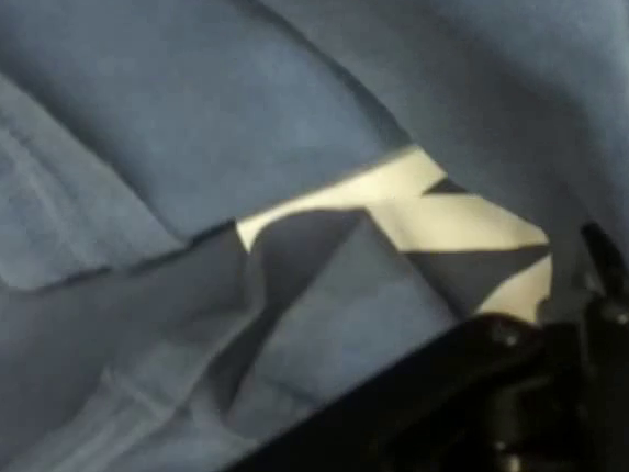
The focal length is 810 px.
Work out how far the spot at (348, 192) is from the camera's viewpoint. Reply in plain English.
Approximately 8.4 inches.
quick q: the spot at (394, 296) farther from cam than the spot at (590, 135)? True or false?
True
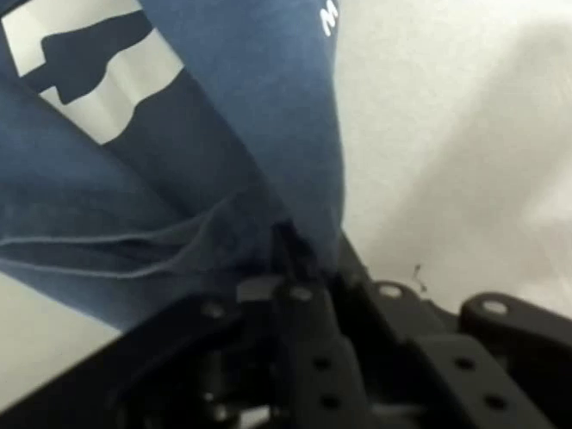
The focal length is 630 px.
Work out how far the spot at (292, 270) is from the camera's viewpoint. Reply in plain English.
Approximately 5.6 inches.
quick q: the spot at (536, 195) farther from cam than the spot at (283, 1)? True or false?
True
